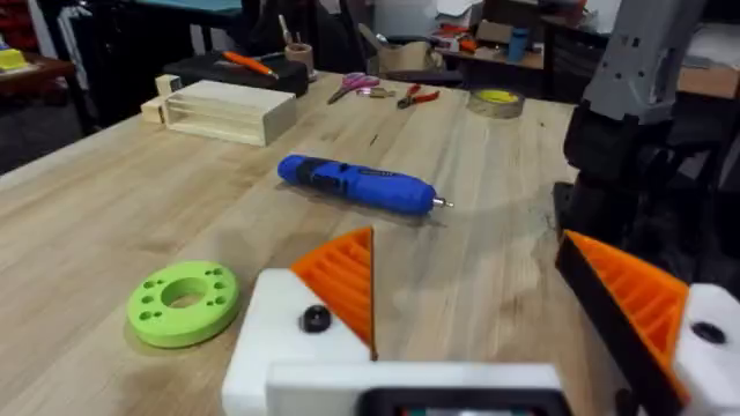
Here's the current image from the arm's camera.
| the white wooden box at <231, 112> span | 207 mm |
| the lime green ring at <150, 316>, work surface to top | 21 mm |
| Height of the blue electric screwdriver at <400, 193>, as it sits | 43 mm |
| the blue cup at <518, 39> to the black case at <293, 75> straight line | 1337 mm |
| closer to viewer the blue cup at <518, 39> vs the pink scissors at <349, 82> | the pink scissors |
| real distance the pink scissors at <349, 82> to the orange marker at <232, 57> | 244 mm |
